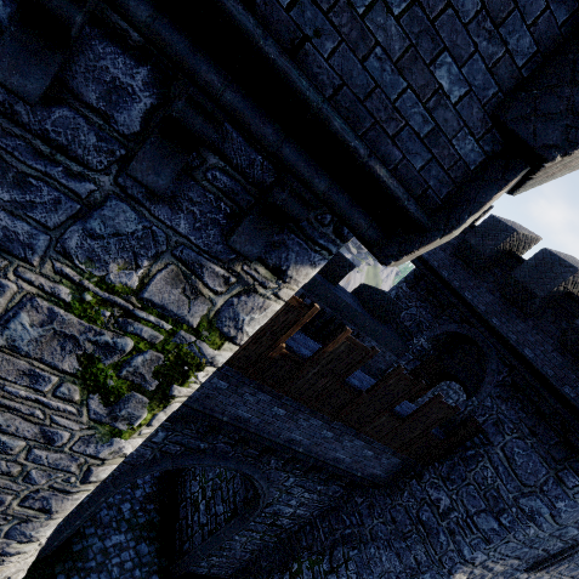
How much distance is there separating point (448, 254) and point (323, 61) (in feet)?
47.1

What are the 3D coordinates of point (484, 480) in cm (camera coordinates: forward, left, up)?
(1115, -549, -542)

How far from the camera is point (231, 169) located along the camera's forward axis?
329 cm

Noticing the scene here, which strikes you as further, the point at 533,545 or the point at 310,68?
the point at 533,545

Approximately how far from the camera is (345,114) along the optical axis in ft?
9.15

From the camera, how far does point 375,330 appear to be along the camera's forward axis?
1399 cm

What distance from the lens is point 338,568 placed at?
12259mm

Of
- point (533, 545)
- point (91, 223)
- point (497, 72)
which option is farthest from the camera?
point (533, 545)

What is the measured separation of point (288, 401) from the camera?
945 centimetres

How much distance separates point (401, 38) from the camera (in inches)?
103

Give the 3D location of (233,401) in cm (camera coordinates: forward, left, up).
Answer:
(902, 134, -265)

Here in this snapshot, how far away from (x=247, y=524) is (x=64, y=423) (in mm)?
10834

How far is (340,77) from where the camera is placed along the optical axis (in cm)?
265

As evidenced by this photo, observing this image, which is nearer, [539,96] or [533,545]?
[539,96]

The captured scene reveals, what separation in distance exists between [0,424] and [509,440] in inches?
478

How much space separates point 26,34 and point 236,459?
10.9 m

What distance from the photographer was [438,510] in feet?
37.9

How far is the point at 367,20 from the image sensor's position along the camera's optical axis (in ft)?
8.22

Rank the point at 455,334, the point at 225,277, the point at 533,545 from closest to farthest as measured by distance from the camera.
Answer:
the point at 225,277
the point at 533,545
the point at 455,334

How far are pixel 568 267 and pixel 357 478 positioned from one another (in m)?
8.92

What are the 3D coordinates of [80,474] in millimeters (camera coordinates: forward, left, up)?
(5025, 2836, -2505)

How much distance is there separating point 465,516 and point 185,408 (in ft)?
27.8

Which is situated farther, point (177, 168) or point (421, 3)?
point (177, 168)
